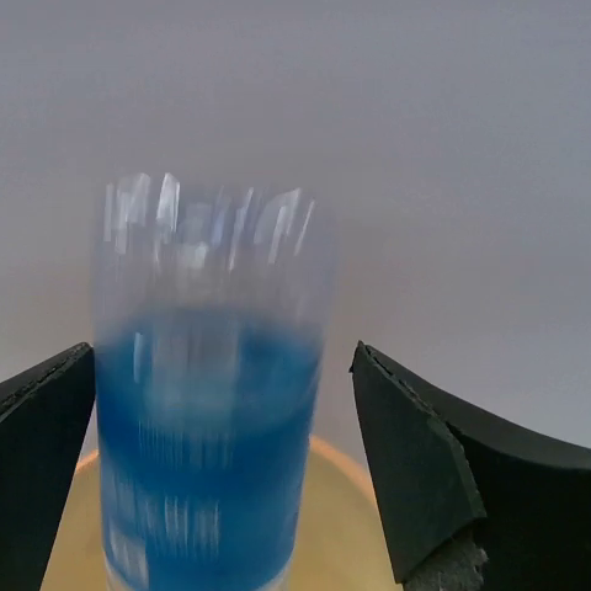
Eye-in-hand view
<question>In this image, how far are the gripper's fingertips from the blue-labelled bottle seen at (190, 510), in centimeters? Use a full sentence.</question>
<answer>The blue-labelled bottle seen at (190, 510) sits 4.5 centimeters from the gripper's fingertips.</answer>
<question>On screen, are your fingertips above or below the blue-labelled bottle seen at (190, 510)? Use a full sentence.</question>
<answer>The fingertips appear above the blue-labelled bottle seen at (190, 510) in the image.</answer>
